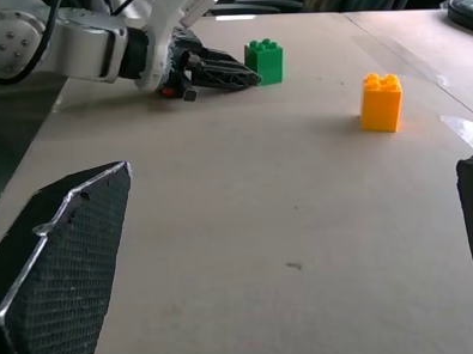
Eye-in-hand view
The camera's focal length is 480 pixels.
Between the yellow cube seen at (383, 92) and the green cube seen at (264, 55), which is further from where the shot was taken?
The green cube.

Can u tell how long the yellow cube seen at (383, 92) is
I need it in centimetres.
Approx. 4.7 cm.

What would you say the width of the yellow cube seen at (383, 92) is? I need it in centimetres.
Approx. 3.0 cm.

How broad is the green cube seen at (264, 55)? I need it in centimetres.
Approx. 4.0 cm.

